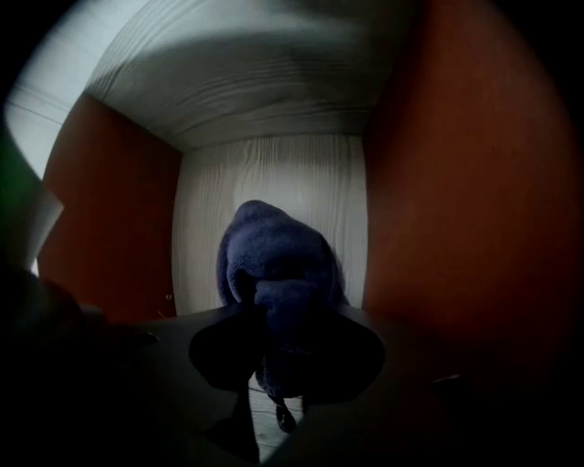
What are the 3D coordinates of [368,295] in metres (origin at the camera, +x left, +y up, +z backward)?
(-0.062, -0.051, -0.098)

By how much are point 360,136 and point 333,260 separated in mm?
119

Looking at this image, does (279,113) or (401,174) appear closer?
(401,174)

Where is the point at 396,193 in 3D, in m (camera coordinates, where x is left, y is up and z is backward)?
(-0.062, 0.023, -0.069)

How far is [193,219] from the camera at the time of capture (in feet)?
0.412

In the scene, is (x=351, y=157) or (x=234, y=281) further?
(x=351, y=157)

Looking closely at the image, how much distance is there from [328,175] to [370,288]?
9.9cm

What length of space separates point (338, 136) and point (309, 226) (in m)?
0.091

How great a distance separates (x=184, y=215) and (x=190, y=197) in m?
0.021

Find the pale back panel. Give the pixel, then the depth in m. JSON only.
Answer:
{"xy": [273, 173], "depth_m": 0.117}

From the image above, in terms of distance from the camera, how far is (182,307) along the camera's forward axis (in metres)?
0.124

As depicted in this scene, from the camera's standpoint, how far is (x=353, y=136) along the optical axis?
0.110 metres

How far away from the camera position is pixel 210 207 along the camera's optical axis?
124mm

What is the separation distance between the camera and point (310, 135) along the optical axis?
115 mm

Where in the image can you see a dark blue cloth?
(273, 273)

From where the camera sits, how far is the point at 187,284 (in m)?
0.124

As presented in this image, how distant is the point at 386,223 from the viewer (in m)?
0.081

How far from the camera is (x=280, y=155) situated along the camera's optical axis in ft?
0.385

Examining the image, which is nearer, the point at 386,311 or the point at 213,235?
the point at 386,311
